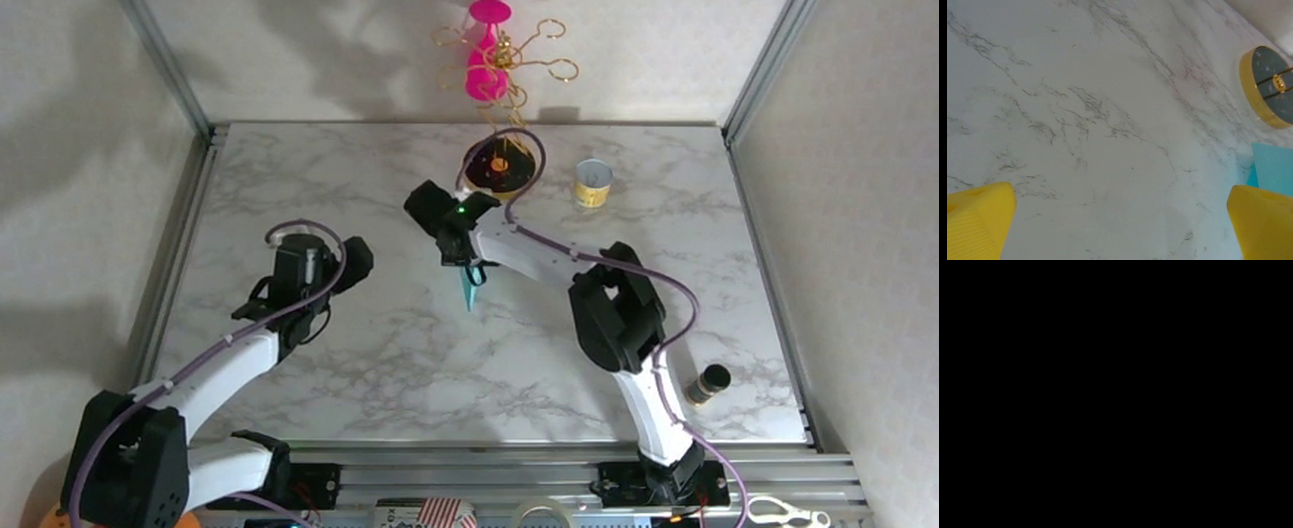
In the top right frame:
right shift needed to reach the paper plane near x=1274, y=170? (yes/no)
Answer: Yes.
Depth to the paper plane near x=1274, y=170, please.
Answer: 9.9 inches, roughly.
